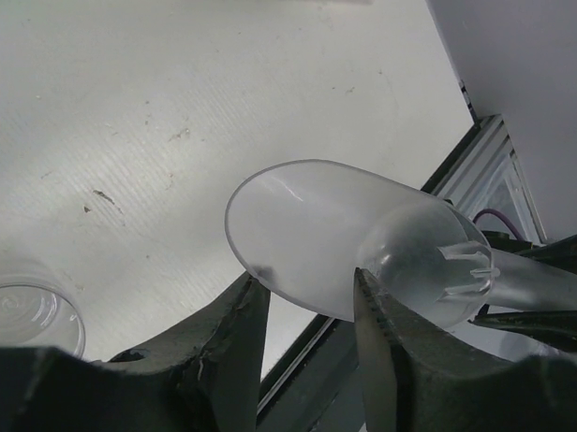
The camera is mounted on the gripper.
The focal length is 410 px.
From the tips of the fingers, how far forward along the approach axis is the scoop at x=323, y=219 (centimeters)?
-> 1.9 centimeters
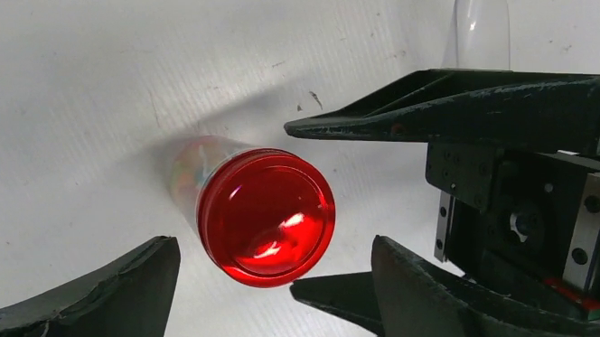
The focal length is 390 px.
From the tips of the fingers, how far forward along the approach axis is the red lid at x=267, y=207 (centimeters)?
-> 2.4 centimeters
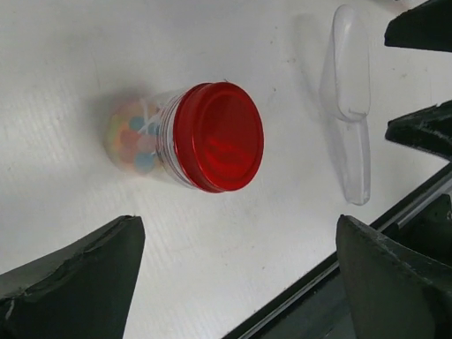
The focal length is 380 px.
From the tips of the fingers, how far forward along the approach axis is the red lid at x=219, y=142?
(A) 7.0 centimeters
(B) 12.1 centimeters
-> A
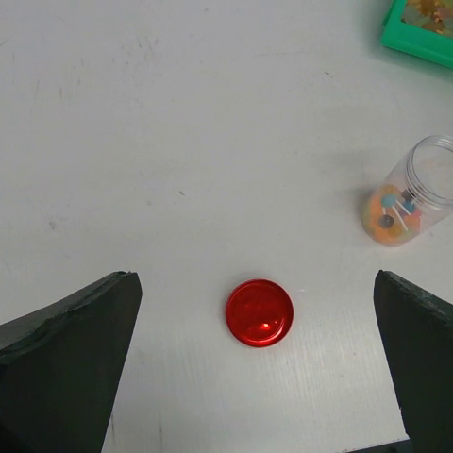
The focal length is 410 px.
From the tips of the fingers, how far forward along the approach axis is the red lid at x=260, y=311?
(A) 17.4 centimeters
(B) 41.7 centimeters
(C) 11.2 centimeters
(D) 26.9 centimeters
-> C
